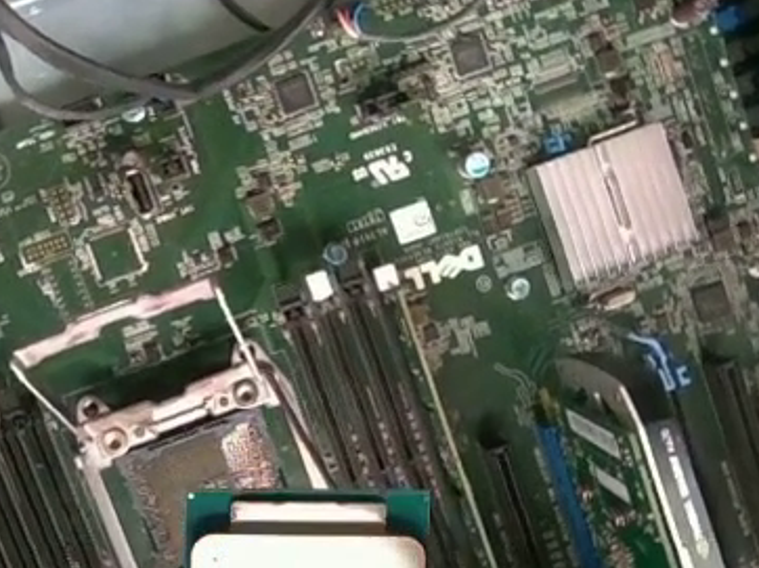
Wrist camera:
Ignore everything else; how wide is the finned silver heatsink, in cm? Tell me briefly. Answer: roughly 4.7 centimetres
